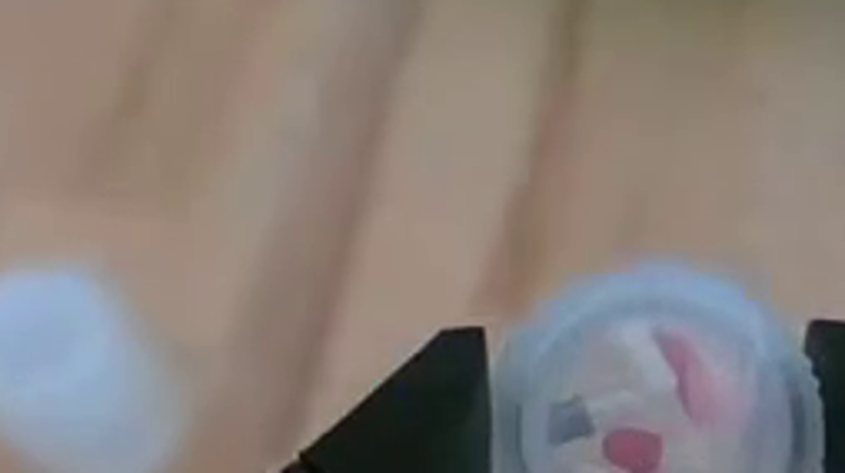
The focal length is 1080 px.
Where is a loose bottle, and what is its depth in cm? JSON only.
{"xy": [68, 374], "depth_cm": 19.4}
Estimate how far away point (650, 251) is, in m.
0.285
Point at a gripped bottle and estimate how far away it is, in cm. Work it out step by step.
Pixel: (653, 424)
Opposite edges: (500, 434), (820, 434)
Apparent size = 820 - 500 = 320 px
Physical size: about 2.7 cm
Distance = focal length * physical size / apparent size = 1080 * 2.7 / 320 = 9.1 cm
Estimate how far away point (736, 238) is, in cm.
29.0
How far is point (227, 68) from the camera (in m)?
0.299
